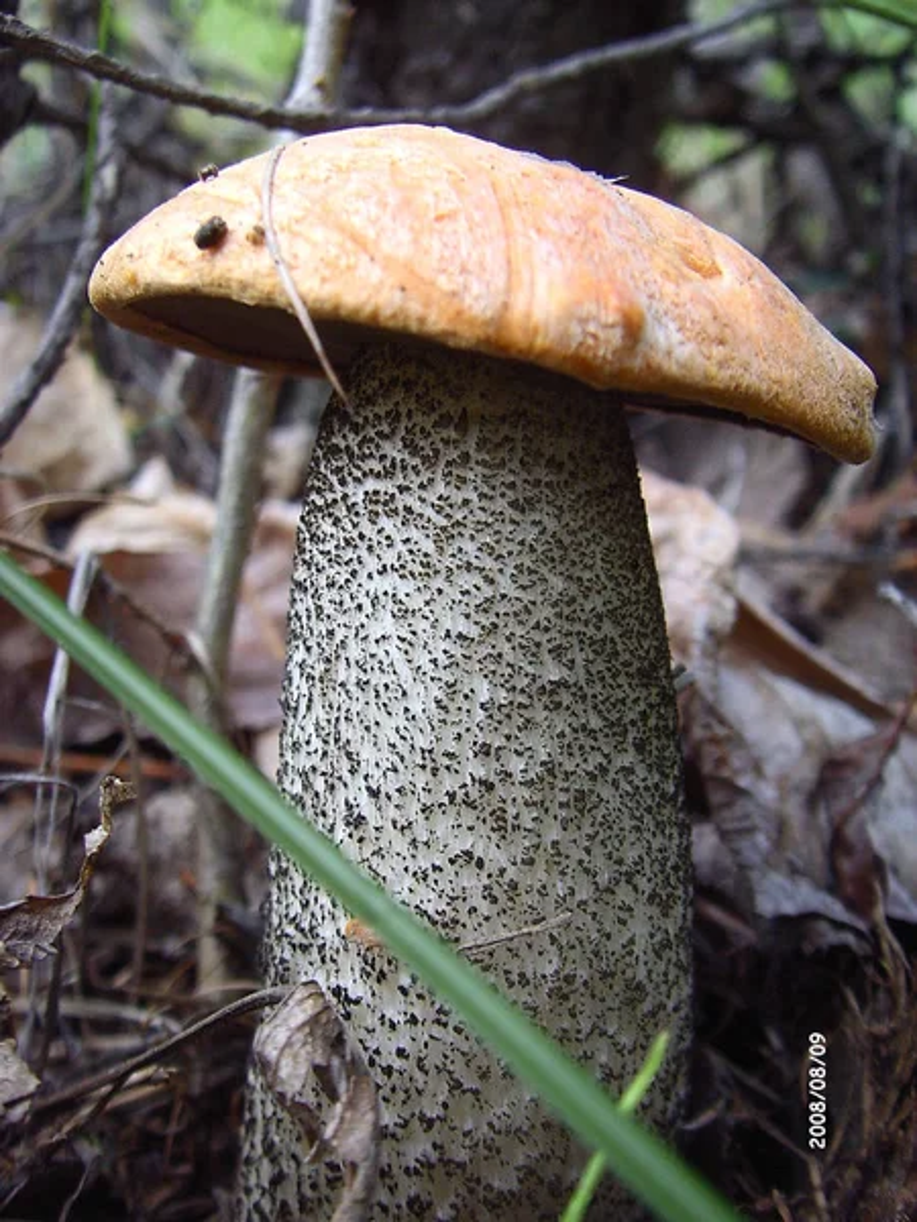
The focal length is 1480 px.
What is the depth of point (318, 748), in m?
0.211
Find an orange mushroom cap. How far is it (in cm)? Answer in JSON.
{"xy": [481, 280], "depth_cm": 17.8}
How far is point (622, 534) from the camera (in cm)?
21.3
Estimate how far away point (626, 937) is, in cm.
21.0
